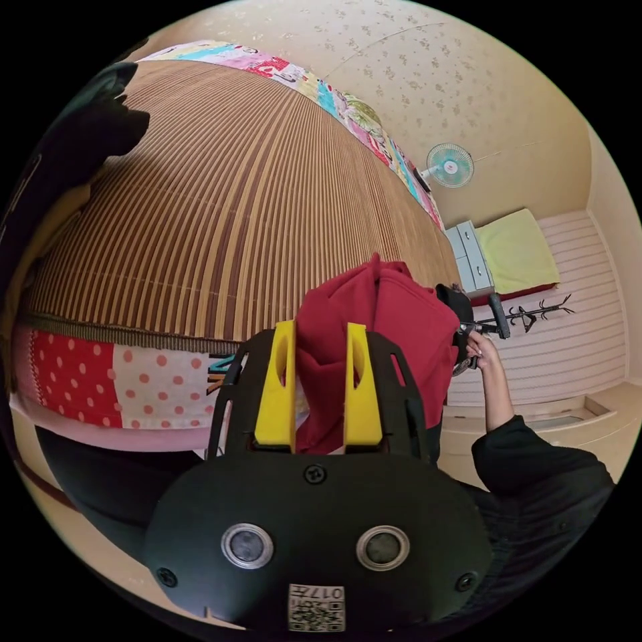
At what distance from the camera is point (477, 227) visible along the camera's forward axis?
7.432ft

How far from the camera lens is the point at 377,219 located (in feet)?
1.819

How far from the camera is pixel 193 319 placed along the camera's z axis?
0.179 m

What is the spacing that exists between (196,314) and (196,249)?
82 mm

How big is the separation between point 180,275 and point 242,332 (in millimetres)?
101

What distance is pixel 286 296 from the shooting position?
0.269 m

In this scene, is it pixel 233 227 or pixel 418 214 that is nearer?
pixel 233 227

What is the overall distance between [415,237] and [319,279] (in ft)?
2.423

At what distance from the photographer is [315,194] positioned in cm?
35.5

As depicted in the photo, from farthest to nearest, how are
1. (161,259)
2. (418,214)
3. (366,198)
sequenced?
(418,214)
(366,198)
(161,259)

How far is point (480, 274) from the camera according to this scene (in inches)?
82.80

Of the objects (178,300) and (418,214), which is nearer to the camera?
(178,300)

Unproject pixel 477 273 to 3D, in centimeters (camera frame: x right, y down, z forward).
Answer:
(222.6, -78.2, 213.6)

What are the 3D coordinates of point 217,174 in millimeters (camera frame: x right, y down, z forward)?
(-168, -240, 208)

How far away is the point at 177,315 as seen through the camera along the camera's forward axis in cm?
16.7

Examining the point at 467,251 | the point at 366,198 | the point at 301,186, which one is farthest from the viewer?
the point at 467,251

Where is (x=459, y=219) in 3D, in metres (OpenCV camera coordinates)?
(2.126, -1.703, 2.234)

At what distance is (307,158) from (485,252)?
3.164 m

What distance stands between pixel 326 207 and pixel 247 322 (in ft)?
1.029

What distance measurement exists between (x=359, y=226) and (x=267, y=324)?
0.381m

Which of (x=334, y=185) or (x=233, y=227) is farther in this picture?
(x=334, y=185)

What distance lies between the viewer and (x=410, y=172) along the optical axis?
132.1cm

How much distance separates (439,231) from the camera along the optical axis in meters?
1.284
